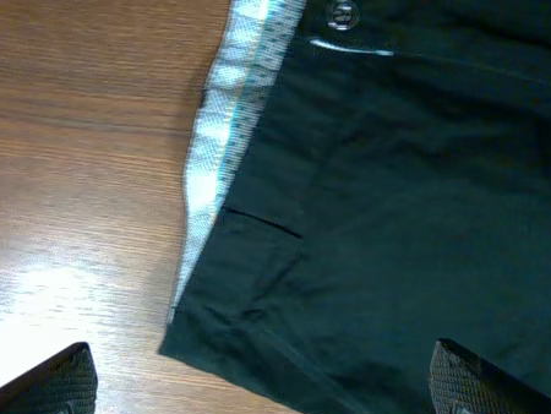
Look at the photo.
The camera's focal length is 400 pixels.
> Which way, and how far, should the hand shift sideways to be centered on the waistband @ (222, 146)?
2.6 cm left
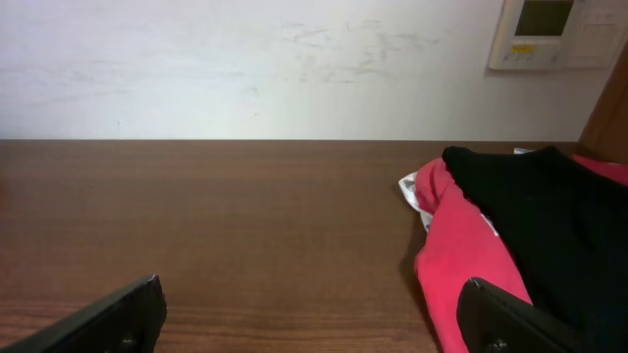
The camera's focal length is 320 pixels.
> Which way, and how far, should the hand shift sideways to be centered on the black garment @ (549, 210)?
30.1 cm right
